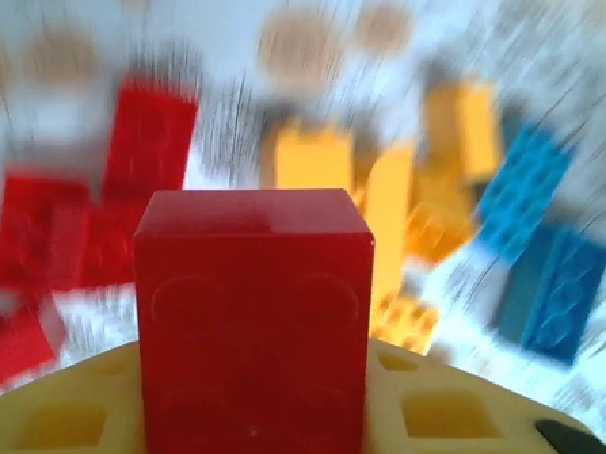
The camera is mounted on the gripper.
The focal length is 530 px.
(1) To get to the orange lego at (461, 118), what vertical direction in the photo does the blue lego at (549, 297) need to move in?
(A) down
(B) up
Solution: B
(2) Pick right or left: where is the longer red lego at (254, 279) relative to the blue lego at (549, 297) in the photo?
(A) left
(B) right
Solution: A
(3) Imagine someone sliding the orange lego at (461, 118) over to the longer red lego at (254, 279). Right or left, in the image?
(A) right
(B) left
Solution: B
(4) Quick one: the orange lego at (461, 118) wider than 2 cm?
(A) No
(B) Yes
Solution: B
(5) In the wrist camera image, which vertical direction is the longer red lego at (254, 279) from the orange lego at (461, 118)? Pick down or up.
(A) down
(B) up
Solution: A
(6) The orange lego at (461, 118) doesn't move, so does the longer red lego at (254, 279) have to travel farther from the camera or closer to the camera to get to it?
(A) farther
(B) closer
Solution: A
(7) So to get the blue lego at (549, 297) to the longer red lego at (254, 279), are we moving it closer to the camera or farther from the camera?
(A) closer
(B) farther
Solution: A
